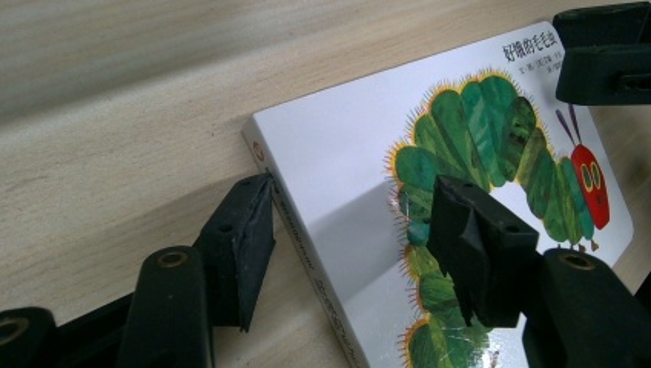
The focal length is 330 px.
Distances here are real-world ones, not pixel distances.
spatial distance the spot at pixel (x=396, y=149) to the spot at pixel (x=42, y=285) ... 10.6 centimeters
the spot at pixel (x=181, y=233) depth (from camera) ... 10.0 centimeters
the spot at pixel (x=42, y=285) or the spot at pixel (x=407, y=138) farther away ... The spot at pixel (x=407, y=138)
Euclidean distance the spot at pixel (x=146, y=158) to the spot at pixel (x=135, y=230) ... 2.1 centimeters
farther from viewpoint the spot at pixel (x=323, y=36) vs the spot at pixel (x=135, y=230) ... The spot at pixel (x=323, y=36)
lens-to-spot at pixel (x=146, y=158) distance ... 9.9 centimeters
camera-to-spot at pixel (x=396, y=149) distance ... 10.8 centimeters
